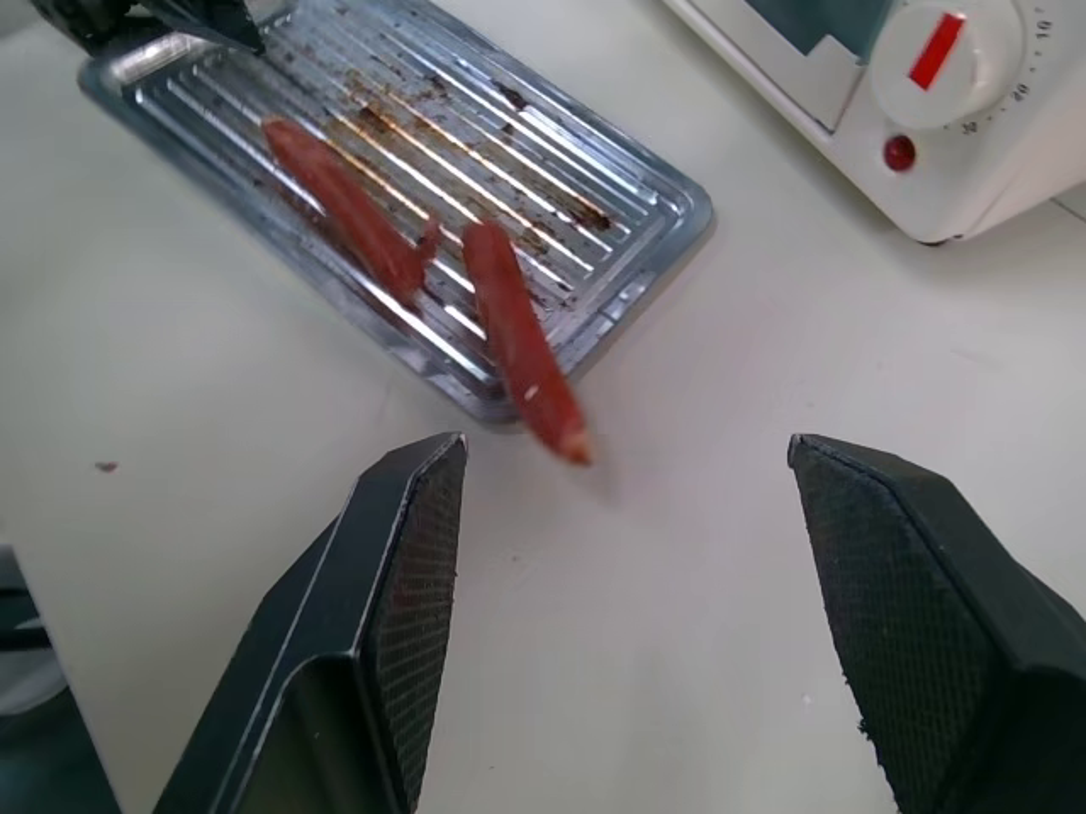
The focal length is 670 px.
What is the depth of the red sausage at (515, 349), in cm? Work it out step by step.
Physical size: about 1.8 cm
Opposite edges: (496, 358), (544, 338)
Apparent size = sqrt((544 - 496)^2 + (358 - 338)^2) = 52 px
Depth = focal length * physical size / apparent size = 670 * 1.8 / 52 = 23.2 cm
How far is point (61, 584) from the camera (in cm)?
19.8
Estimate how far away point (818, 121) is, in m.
0.26
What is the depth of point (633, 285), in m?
0.26
